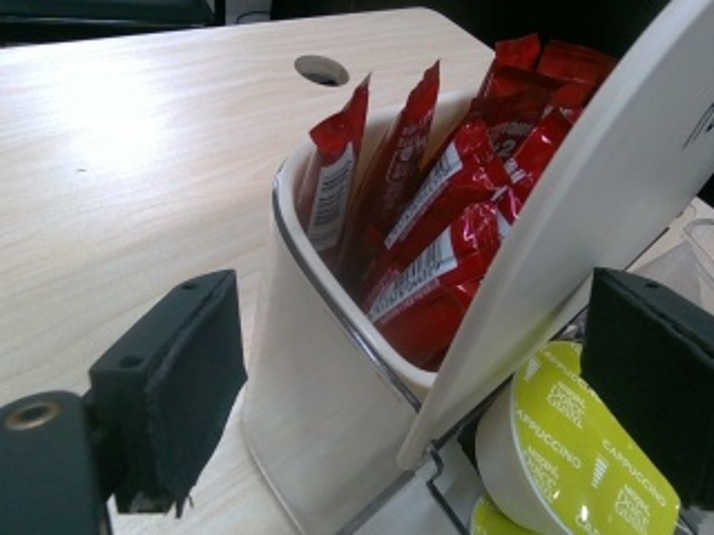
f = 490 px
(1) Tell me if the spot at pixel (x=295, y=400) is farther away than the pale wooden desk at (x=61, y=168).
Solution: No
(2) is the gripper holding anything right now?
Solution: no, its fingers are open and don't seem to be gripping anything.
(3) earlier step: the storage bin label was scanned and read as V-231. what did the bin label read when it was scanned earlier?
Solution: the bin label read V-231.
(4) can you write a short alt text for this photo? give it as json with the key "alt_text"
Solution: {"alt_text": "a robot gripper's dark fingers near an open container of shiny red packets on a pale wooden surface, with a green-lidded cappuccino pod to the side"}
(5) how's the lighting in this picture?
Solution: it's a bit uneven, with a bright glare on the left of the table and a dark background at the top.
